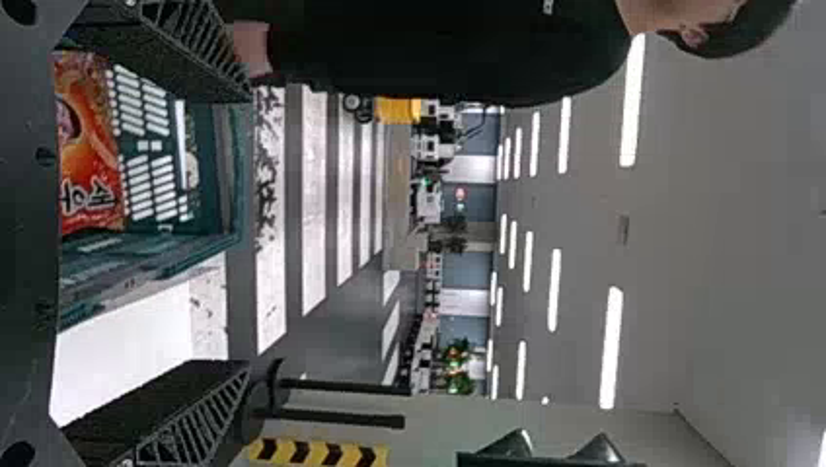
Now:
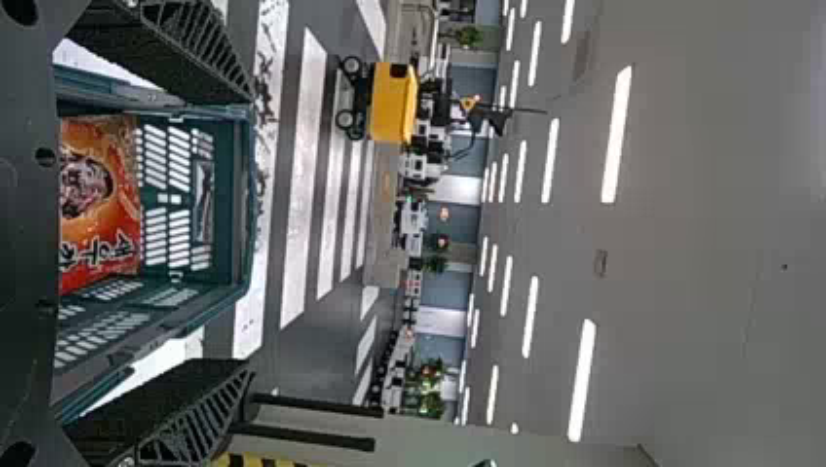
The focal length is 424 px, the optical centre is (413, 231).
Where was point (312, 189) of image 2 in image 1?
[325, 175]
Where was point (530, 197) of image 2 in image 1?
[547, 169]
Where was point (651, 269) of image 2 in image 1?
[677, 229]
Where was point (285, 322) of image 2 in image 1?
[307, 308]
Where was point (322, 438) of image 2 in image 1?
[352, 418]
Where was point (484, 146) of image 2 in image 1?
[495, 123]
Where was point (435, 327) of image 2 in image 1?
[459, 308]
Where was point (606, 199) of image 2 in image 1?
[626, 162]
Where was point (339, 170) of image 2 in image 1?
[351, 154]
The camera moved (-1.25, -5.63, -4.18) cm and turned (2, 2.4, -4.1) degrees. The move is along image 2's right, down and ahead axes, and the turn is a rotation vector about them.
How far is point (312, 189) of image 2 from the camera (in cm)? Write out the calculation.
Same point in image 1: (325, 175)
Lens distortion: small
With the camera's turn undone = (325, 175) rotated by (-2, -2.4, 4.1) degrees = (310, 183)
Disparity in y = 183 - 189 = -6 px, too small to triangulate
Estimated depth ≈ 362.3 cm
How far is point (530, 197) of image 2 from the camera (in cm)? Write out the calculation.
Same point in image 1: (547, 169)
Lens distortion: small
With the camera's turn undone = (547, 169) rotated by (-2, -2.4, 4.1) degrees = (531, 194)
Disparity in y = 194 - 197 = -3 px, too small to triangulate
Estimated depth ≈ 734.2 cm
